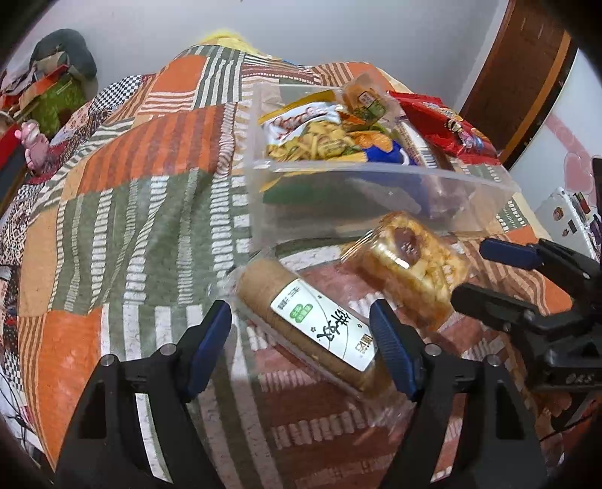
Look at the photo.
1. What's the z-distance of the patchwork quilt near (132, 211) from the camera, in inches?
~6.6 in.
2. Estimate how far the spot near (312, 132) lies from the brown cookie roll near (309, 320) in the physical scene. (in inches)
~4.3 in.
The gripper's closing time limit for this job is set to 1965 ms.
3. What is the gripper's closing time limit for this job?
The gripper's closing time limit is 1965 ms.
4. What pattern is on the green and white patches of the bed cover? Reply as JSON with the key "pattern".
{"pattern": "stripes"}
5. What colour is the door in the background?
Dark brown
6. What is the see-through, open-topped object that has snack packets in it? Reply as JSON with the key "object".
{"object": "clear plastic bin"}
7. distance camera point (110, 279)
(in inches)
~5.4 in.
